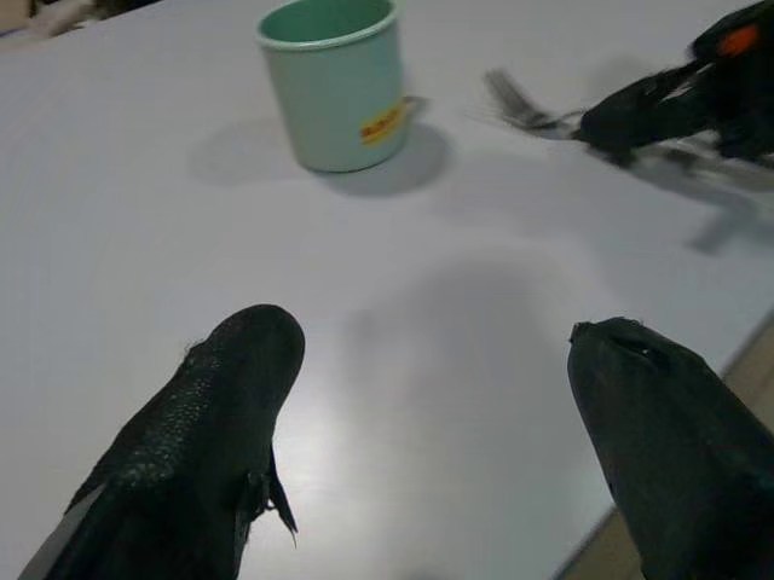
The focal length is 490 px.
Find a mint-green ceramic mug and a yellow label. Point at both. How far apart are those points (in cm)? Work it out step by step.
Mint-green ceramic mug: at (329, 48), depth: about 23.3 cm
Yellow label: at (380, 127), depth: about 27.8 cm
Offset across the image: about 3.3 cm
Depth offset = 27.8 - 23.3 = 4.5 cm
Straight-line distance = sqrt(offset across the image^2 + depth offset^2) = sqrt(3.3^2 + 4.5^2) = 5.6 cm
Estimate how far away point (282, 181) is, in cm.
28.0
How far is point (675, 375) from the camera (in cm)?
7.0
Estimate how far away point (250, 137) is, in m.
0.313
